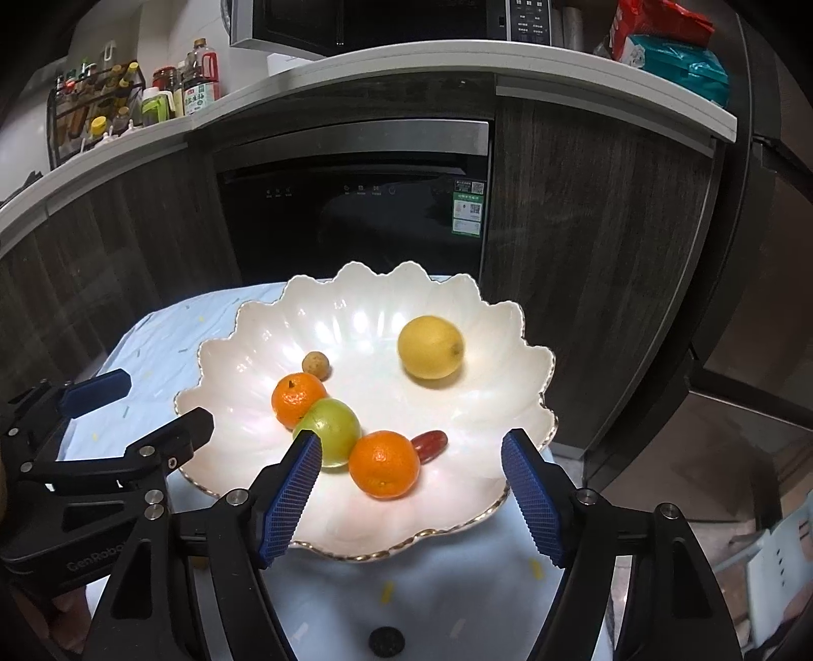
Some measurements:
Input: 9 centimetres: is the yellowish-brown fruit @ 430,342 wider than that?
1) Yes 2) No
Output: 2
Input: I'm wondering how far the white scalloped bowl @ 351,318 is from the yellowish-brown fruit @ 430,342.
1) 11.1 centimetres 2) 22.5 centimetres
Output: 1
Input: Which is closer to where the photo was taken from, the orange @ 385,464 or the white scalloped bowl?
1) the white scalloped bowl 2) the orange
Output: 2
